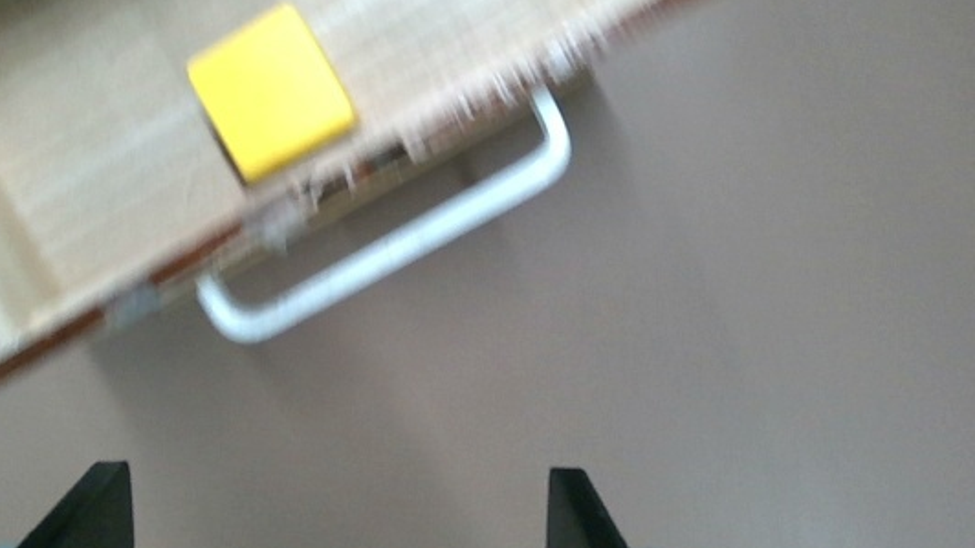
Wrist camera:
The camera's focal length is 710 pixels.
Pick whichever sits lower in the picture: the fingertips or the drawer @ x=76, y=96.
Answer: In the picture, the fingertips appear lower than the drawer @ x=76, y=96.
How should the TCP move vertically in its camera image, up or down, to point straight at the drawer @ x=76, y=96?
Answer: Go up.
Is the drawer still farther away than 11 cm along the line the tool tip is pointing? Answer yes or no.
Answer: yes
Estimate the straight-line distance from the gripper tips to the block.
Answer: The block is 16.1 cm away.
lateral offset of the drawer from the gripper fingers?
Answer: About 13.1 cm to the left.
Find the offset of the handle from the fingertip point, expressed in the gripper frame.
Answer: Roughly 1.8 cm to the right, 3.5 cm up and 12.9 cm forward.
